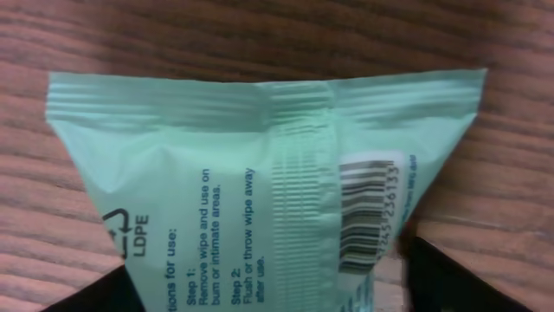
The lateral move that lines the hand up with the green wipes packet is 0.3 centimetres to the left.
